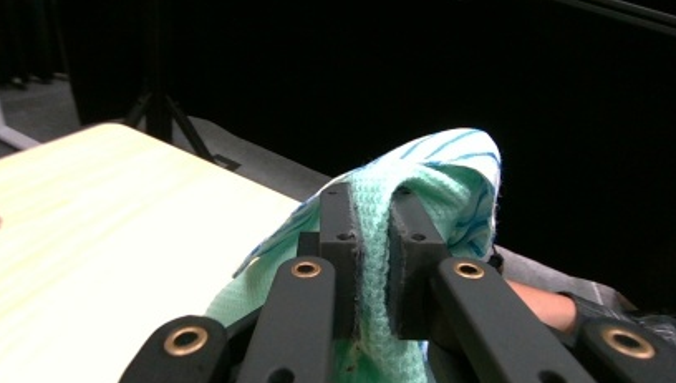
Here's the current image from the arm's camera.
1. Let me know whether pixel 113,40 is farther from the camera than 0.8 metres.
yep
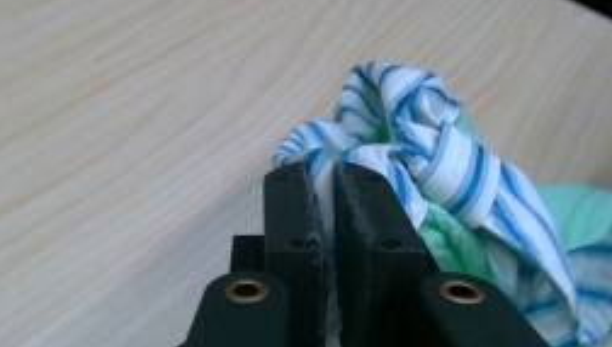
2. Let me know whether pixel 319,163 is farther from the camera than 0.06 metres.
yep
